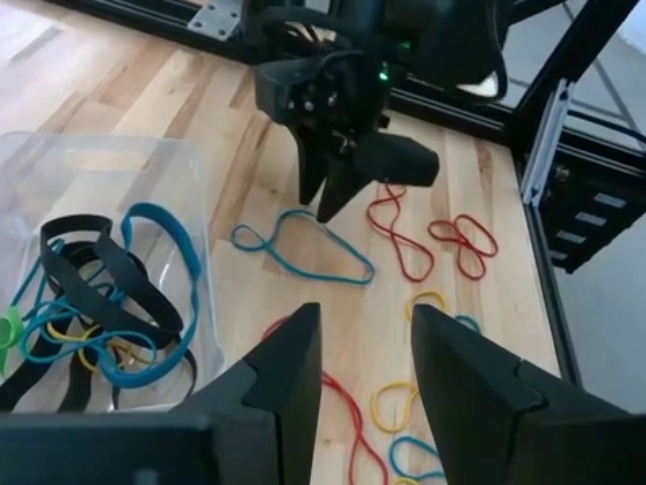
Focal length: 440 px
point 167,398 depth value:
0.279 meters
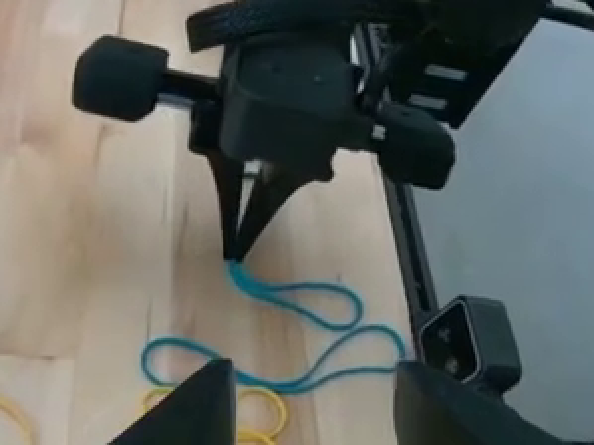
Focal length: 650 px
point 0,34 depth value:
0.414 meters
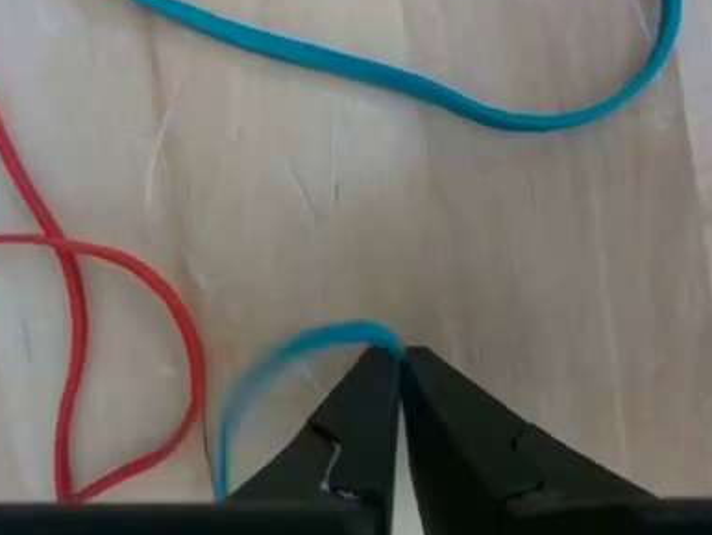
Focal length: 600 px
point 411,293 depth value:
0.093 meters
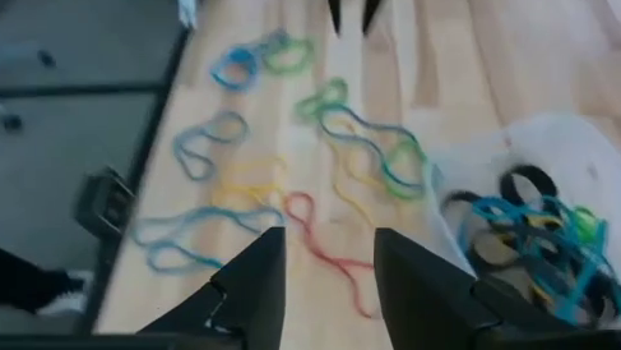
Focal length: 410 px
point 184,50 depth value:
0.550 meters
